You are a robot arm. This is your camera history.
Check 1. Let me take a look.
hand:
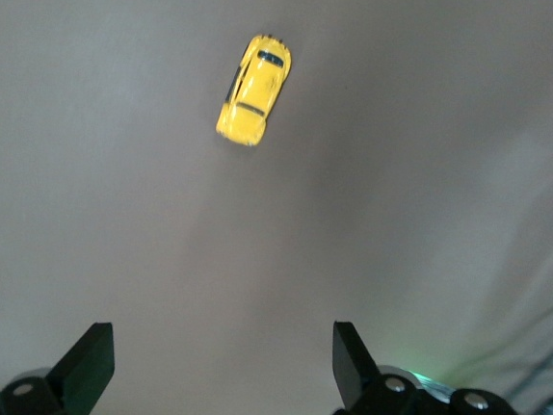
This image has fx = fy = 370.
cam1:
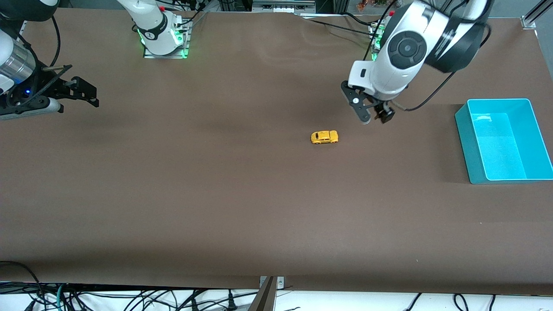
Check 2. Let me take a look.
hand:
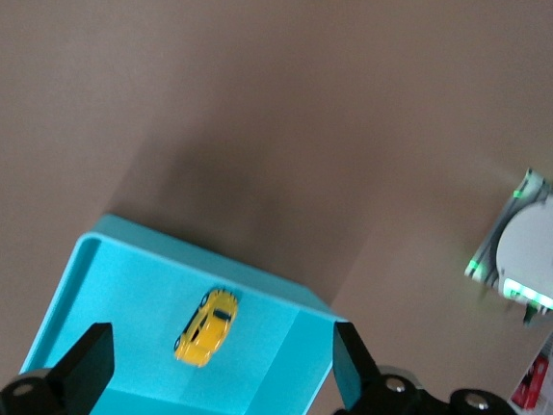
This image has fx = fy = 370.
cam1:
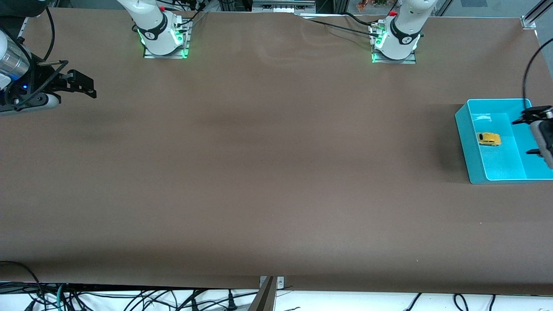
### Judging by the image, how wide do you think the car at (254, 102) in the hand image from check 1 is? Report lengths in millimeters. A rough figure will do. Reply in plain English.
Edge to edge, the car at (254, 102) in the hand image from check 1 spans 44 mm.

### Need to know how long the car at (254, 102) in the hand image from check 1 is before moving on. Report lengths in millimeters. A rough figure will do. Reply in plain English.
From one end to the other, the car at (254, 102) in the hand image from check 1 is roughly 102 mm.

